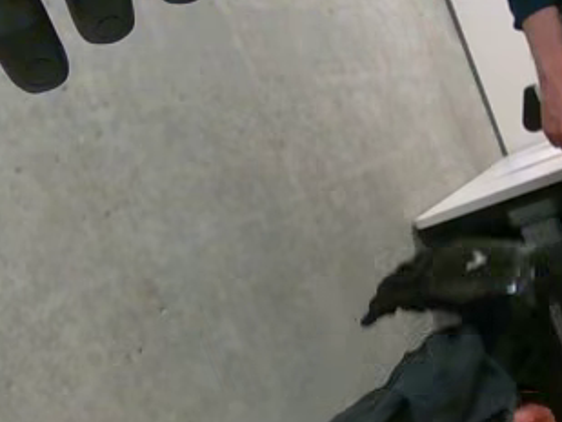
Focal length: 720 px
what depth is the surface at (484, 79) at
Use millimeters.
About 2588 mm

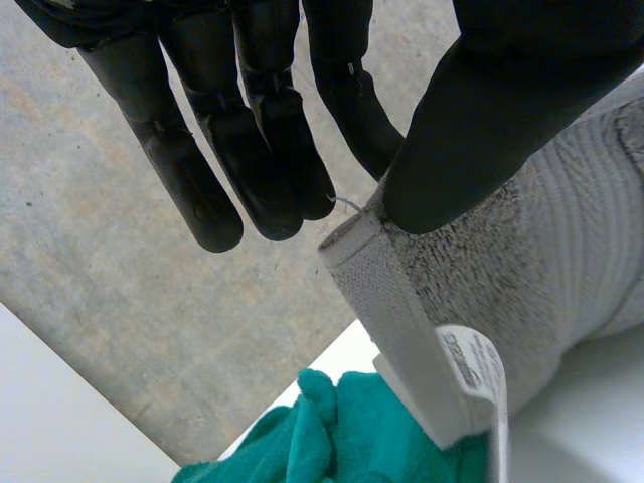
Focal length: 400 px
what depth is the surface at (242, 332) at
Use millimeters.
About 621 mm

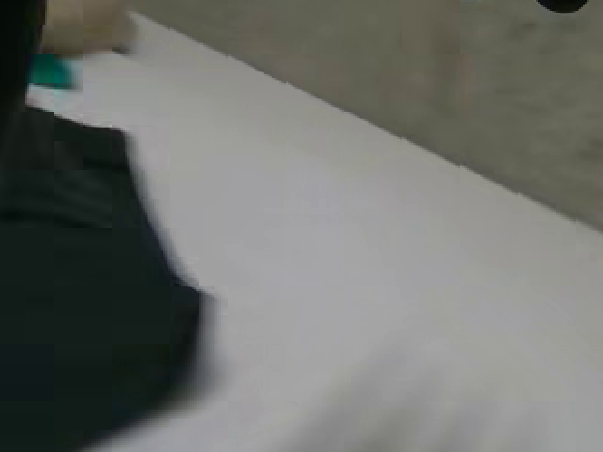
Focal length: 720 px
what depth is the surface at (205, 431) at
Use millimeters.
About 294 mm

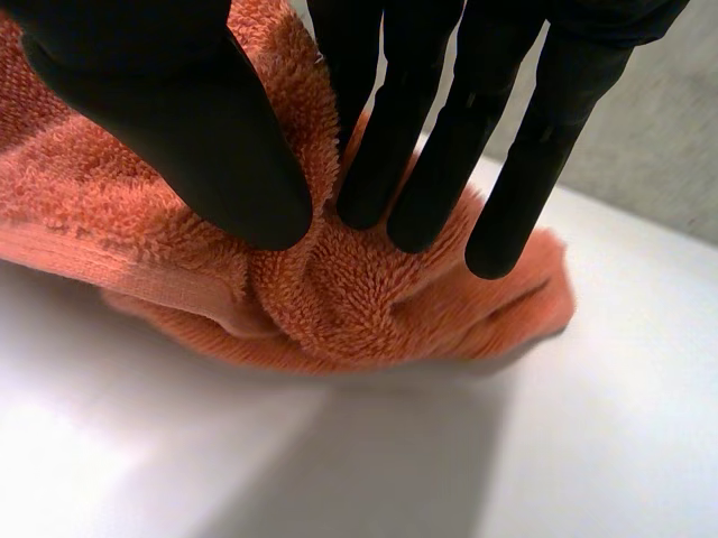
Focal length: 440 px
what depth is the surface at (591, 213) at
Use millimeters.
About 503 mm

